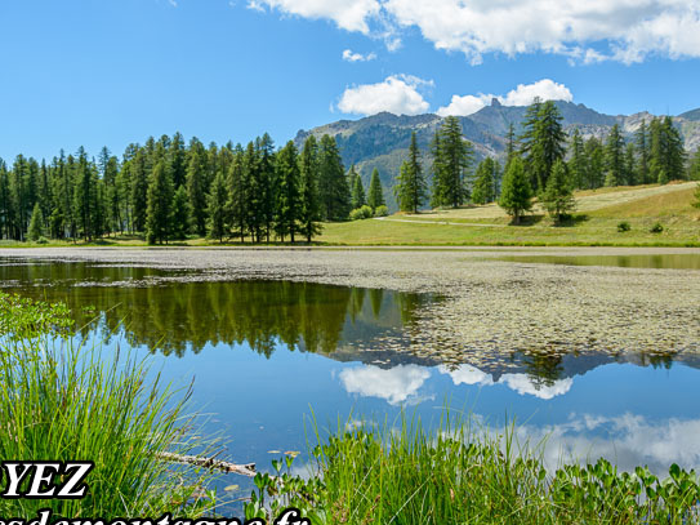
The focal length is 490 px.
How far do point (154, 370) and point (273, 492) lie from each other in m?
4.47

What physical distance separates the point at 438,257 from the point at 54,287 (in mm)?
26076

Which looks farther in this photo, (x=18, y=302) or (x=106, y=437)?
(x=18, y=302)

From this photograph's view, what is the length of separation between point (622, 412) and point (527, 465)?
12.2ft

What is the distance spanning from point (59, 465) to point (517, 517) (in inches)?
91.2

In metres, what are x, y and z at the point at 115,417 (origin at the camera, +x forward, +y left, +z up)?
(2.78, 1.37, -0.90)

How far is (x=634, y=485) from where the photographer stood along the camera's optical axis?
11.0 feet

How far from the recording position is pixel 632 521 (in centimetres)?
284

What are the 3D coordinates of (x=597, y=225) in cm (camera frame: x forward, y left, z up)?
(6197, -2967, 460)

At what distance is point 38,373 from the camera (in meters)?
2.90

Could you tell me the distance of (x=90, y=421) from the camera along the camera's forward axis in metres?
2.67

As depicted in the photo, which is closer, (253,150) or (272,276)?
(272,276)

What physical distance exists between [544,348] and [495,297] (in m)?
6.49

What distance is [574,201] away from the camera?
68088 mm

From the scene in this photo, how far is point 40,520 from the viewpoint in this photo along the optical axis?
2101 mm

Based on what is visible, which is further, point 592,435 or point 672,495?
point 592,435

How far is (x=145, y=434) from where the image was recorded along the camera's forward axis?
289 centimetres

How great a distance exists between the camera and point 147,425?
9.59 ft

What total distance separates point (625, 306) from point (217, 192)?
202 feet

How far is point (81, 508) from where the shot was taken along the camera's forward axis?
2.28 meters

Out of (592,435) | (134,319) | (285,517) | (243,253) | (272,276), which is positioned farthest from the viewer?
(243,253)

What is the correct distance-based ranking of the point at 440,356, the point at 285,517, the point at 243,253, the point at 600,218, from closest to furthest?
1. the point at 285,517
2. the point at 440,356
3. the point at 243,253
4. the point at 600,218

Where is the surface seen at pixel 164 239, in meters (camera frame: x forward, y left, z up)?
(69.15, 27.02, 3.37)
